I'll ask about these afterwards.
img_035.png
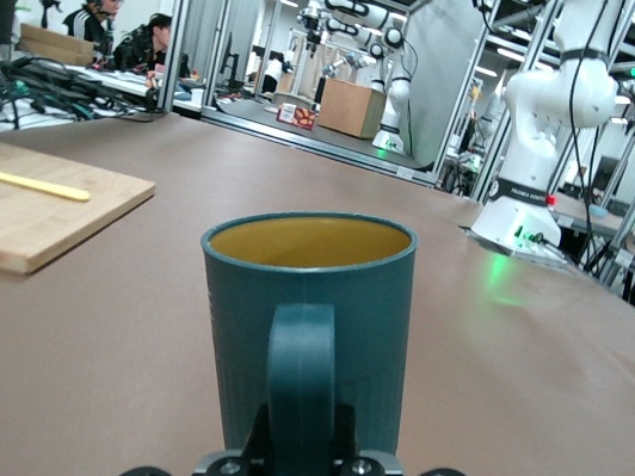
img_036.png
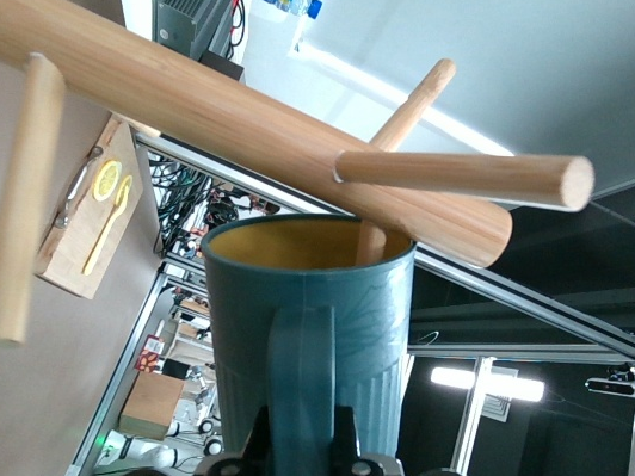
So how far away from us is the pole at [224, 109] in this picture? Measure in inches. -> about 5.6 in
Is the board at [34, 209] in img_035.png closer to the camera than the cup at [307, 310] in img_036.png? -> no
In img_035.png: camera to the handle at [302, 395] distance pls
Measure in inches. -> about 4.7 in
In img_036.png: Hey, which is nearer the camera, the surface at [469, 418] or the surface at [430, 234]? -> the surface at [430, 234]
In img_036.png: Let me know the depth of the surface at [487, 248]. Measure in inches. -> about 6.3 in
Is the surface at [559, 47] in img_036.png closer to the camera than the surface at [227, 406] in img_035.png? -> no
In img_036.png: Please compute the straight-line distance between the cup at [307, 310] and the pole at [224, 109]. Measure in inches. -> about 2.6 in
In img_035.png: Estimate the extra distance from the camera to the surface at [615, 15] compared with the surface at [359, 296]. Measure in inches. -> about 29.9 in
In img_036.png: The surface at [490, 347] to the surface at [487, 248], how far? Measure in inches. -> about 60.1 in
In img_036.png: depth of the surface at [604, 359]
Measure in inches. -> about 43.7 in
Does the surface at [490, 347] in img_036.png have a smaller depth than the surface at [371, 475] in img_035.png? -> no
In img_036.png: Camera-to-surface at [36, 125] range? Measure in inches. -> about 4.9 in
